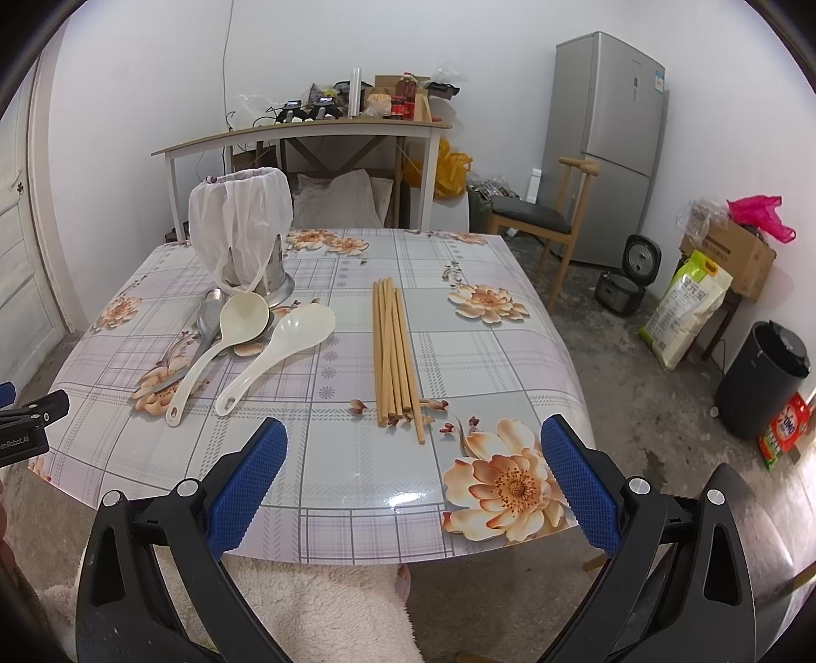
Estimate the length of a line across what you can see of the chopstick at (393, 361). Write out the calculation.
Actual span ≈ 3.7 cm
Edge pixels: (374, 364), (412, 360)
Apparent span = sqrt((412 - 374)^2 + (364 - 360)^2) = 38 px
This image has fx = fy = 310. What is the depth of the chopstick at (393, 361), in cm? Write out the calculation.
Distance from the camera = focal length * actual span / apparent span = 310 * 3.7 / 38 = 30.2 cm
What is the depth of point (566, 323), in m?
1.29
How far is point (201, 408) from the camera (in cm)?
22.8
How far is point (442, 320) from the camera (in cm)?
37.2
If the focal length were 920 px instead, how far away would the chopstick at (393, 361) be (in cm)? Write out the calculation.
Distance from the camera = focal length * actual span / apparent span = 920 * 3.7 / 38 = 89.6 cm
